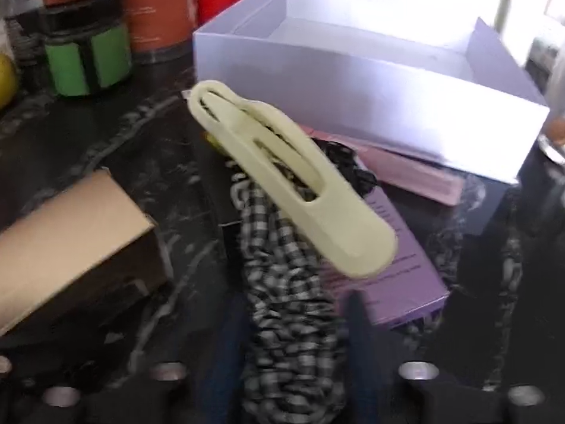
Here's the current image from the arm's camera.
Input: Now find how far the black-and-white checked scrunchie at pixel (290, 309) is from the cream hair clip at pixel (295, 202). (Unit: mm)
Output: 34mm
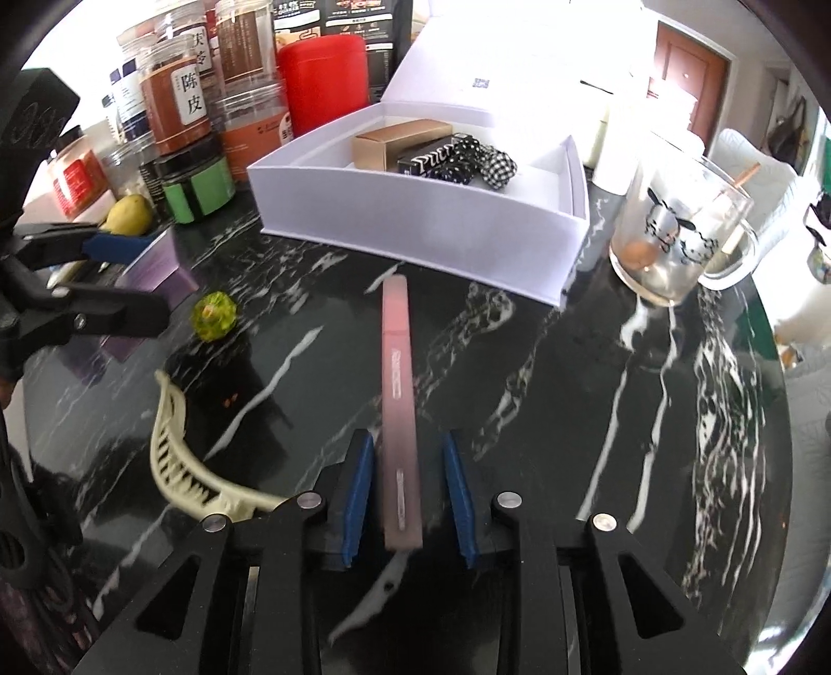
Input: Now find how far the pink tube at pixel (398, 338) is from the open white box at pixel (416, 229). (Unit: mm)
Output: 69mm
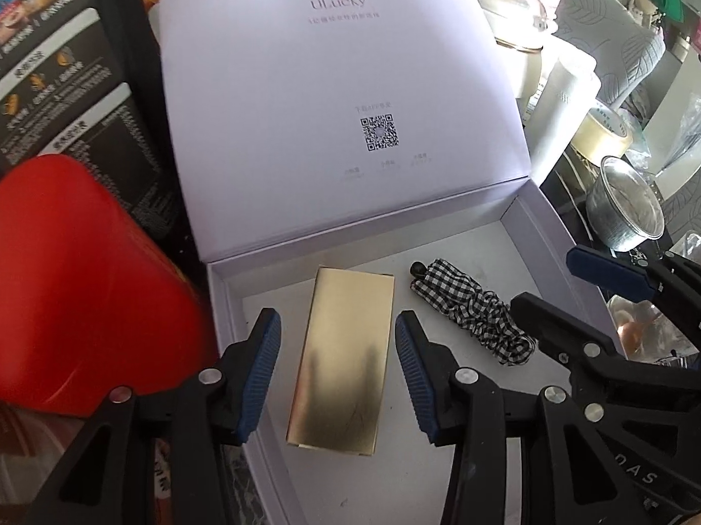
Input: Now find how far the matte white box at pixel (534, 218) is from the smooth gold box at pixel (341, 362). (Unit: mm)
Output: 167mm
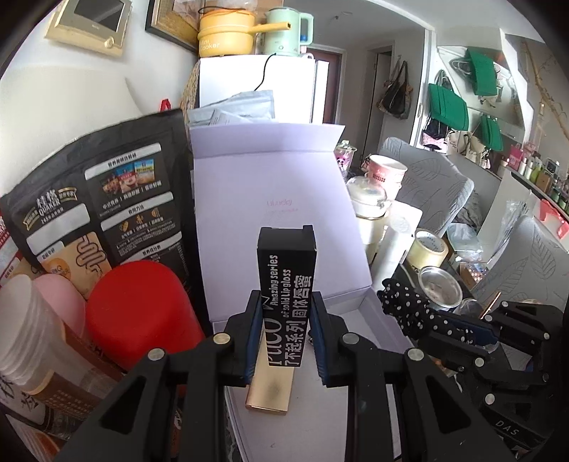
Input: Now find how far the flat gold case at pixel (269, 393) is from the black lip-gloss carton at pixel (286, 270). (Unit: mm)
Output: 171mm
